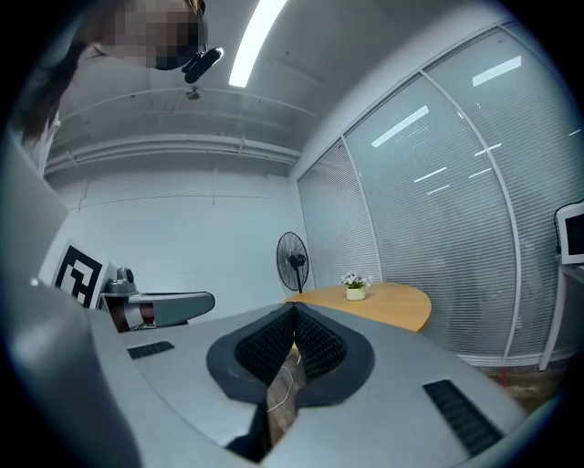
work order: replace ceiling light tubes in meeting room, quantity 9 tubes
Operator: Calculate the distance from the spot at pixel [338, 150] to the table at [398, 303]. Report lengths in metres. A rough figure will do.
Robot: 1.7
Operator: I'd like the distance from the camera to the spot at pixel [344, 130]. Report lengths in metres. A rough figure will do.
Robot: 1.4
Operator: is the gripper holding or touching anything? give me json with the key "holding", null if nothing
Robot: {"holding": null}
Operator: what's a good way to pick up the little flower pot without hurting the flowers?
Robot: grip the pot, not the flowers
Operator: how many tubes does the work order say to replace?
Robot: 9 tubes
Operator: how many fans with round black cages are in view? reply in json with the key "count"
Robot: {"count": 1}
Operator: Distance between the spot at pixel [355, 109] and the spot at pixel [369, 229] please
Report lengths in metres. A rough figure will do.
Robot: 1.4
